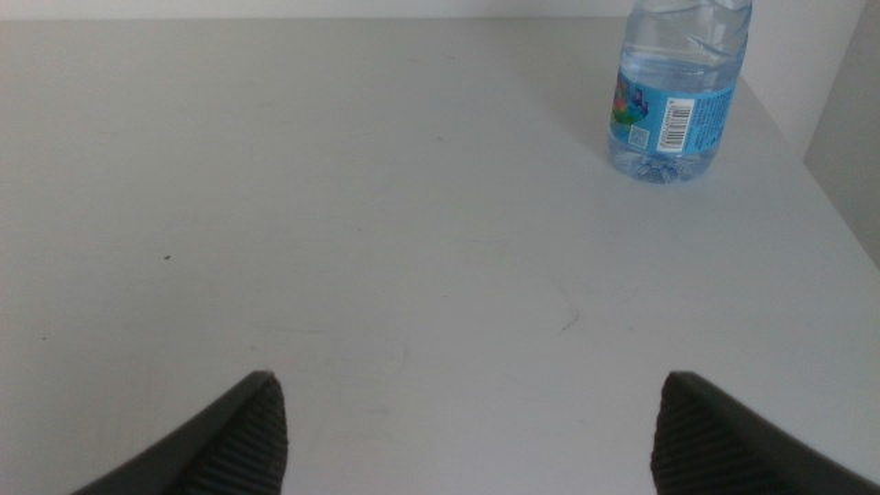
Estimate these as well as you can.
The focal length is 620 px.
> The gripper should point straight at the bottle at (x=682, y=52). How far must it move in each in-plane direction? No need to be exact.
0.12 meters to the right and 0.05 meters up.
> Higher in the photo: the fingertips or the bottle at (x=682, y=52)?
The bottle at (x=682, y=52).
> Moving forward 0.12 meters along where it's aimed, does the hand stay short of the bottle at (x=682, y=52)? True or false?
true
